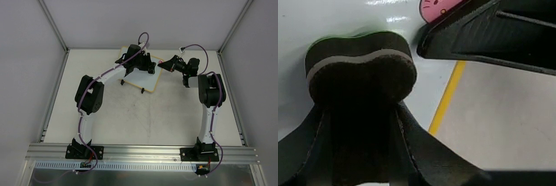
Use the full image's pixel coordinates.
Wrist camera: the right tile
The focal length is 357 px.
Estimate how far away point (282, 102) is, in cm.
14.0
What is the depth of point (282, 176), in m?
0.073
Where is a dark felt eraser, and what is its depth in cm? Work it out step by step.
Position in the image: (359, 66)
Opposite edges: (307, 77), (414, 64)
Apparent size = √((414 - 307)² + (77 - 64)²) = 108 px
Actual size ≈ 3.7 cm
Distance = focal length × actual size / apparent size = 357 × 3.7 / 108 = 12.2 cm
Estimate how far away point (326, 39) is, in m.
0.128
